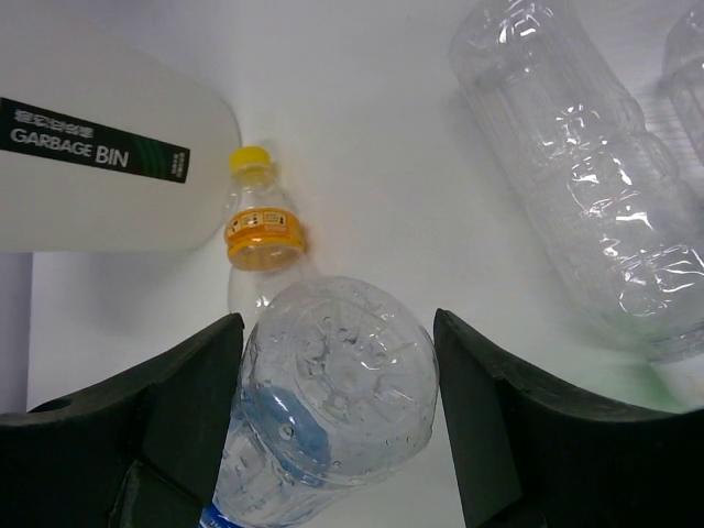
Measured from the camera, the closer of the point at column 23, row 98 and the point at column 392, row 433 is the point at column 392, row 433.
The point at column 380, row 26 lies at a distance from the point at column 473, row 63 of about 11.6 cm.
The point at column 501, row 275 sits 26.0 cm from the camera.
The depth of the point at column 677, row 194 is 18.2 cm.
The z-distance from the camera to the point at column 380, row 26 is 30.9 cm.
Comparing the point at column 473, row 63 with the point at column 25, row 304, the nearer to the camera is the point at column 473, row 63.
